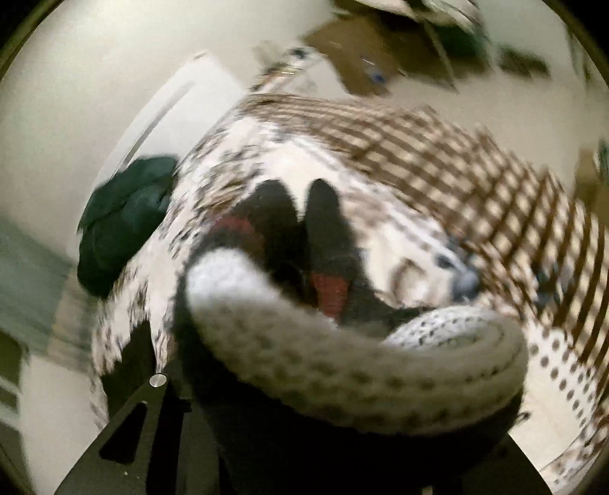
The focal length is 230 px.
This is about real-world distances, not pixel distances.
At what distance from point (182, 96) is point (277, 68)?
664mm

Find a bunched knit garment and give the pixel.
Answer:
(343, 366)

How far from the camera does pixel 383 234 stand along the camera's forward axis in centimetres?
25.0

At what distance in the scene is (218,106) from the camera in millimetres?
1250

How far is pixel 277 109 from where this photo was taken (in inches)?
26.46

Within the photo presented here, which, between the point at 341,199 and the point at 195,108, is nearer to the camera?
the point at 341,199

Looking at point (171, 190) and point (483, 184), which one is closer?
point (483, 184)

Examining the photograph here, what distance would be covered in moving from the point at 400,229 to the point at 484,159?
5.95 inches

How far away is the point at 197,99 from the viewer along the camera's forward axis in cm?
116.9

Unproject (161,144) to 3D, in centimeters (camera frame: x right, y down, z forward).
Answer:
(-94.2, -75.6, 120.1)

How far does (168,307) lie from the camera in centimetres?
50.0

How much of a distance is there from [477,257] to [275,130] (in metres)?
0.578

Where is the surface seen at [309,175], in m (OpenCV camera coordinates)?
(0.009, -0.141, 0.381)

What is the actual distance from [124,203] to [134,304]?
2.051 ft

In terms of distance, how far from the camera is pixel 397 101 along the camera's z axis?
115.7 centimetres

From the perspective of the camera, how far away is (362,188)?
0.298m

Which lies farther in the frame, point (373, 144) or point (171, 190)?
point (171, 190)

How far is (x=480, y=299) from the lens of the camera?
160mm
